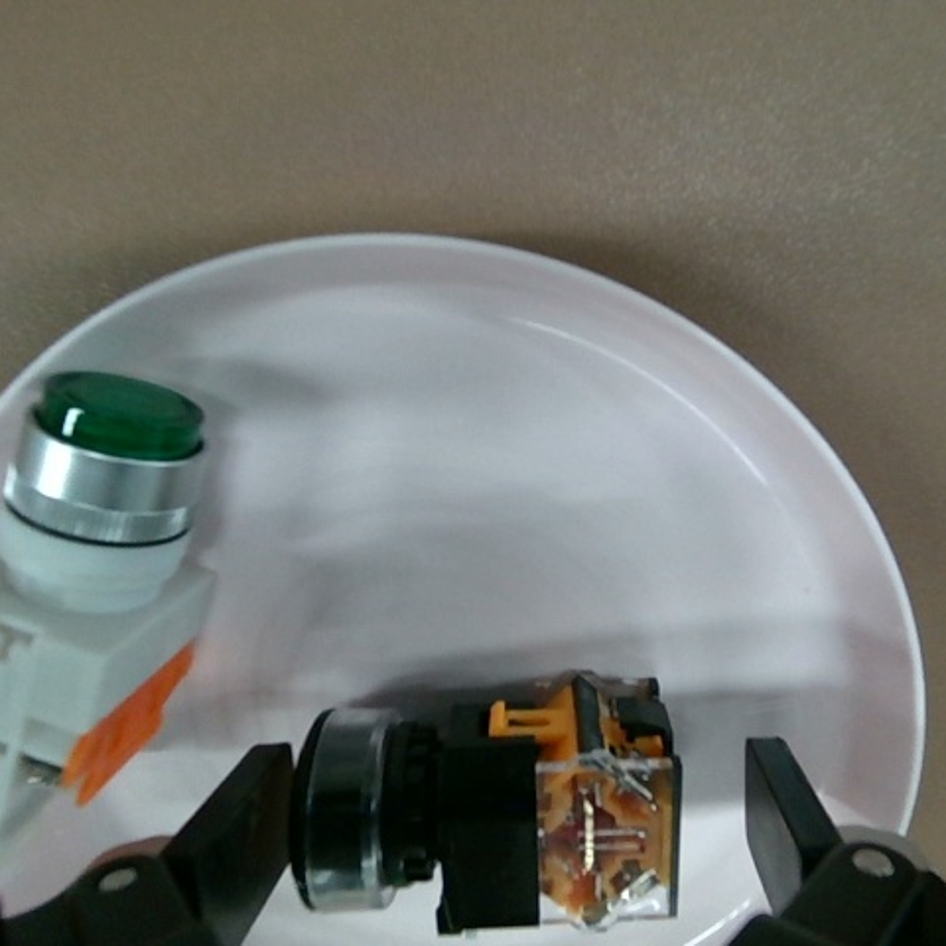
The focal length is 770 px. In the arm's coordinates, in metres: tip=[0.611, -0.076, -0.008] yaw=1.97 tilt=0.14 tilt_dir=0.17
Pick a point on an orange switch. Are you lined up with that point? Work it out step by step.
Orange switch: at (497, 828)
Going straight down, the gripper lands at: (519, 753)
Gap right in the picture ≈ -0.001 m
Gap up in the picture ≈ 0.008 m, ignoring height (the point only appears below the landing spot because of the viewpoint)
Picture right, in the arm's axes = (cos(yaw), sin(yaw)) = (cos(1.97), sin(1.97)) = (-0.389, 0.921)
Picture up, in the arm's axes = (-sin(yaw), cos(yaw)) = (-0.921, -0.389)
Move = gap right × picture right + gap up × picture up = -0.001 × (-0.389, 0.921) + 0.008 × (-0.921, -0.389) = (-0.007, -0.004) m
Target = tip + move = (0.611, -0.076) + (-0.007, -0.004) = (0.604, -0.080) m
Distance to move = √((-0.007)² + (-0.004)²) = 0.008 m
Lined up (within 0.02 m)? 0.008 < 0.02, so yes
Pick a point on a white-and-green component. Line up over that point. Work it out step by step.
White-and-green component: at (83, 592)
Going straight down, the gripper lands at: (519, 753)
Gap right in the picture ≈ -0.065 m
Gap up in the picture ≈ 0.052 m
Picture right, in the arm's axes = (cos(yaw), sin(yaw)) = (cos(1.97), sin(1.97)) = (-0.389, 0.921)
Picture up, in the arm's axes = (-sin(yaw), cos(yaw)) = (-0.921, -0.389)
Move = gap right × picture right + gap up × picture up = -0.065 × (-0.389, 0.921) + 0.052 × (-0.921, -0.389) = (-0.023, -0.080) m
Target = tip + move = (0.611, -0.076) + (-0.023, -0.080) = (0.588, -0.156) m
Distance to move = √((-0.023)² + (-0.080)²) = 0.083 m
Lined up to begin with (within 0.02 m)? 0.083 ≥ 0.02, so no
